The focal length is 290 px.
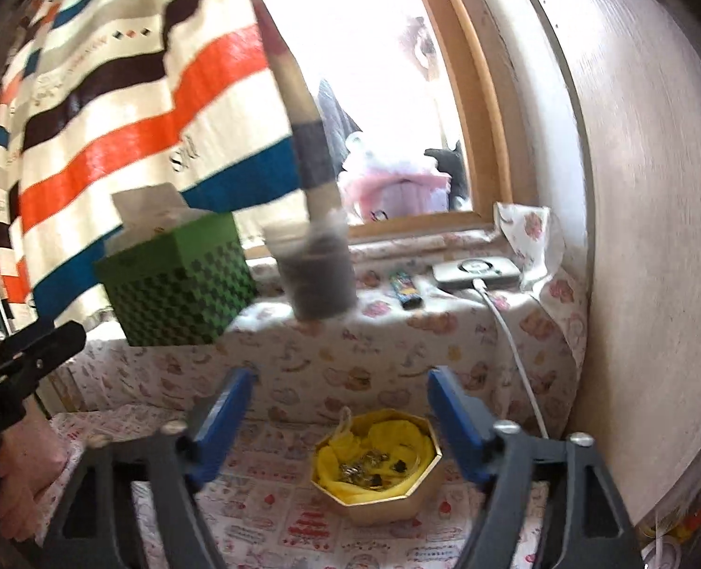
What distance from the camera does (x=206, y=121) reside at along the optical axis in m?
0.26

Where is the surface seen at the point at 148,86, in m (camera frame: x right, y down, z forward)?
(-0.313, -0.319, 0.286)

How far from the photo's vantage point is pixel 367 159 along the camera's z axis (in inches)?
16.43

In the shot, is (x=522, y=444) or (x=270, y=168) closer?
(x=522, y=444)

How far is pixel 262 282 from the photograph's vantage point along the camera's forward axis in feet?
1.31

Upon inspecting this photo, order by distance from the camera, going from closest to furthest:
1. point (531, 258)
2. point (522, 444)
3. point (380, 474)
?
point (522, 444) → point (380, 474) → point (531, 258)

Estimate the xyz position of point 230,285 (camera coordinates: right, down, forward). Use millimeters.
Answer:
(-150, 1, 339)

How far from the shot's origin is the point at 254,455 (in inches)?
11.43

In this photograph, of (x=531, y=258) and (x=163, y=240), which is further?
(x=531, y=258)

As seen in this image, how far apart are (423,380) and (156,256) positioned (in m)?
0.31

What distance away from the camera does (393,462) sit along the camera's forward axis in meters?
0.24

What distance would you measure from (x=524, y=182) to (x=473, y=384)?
0.848 ft

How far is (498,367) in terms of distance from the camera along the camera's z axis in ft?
0.84

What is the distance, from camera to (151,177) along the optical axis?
0.34 meters

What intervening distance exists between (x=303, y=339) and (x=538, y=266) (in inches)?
10.56

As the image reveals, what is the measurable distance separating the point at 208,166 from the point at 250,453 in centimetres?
36.5

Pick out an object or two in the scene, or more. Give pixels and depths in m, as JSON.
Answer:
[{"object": "green box", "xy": [179, 287], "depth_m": 0.264}, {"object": "counter", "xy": [296, 535], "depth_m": 0.184}]

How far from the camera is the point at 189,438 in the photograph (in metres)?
0.06
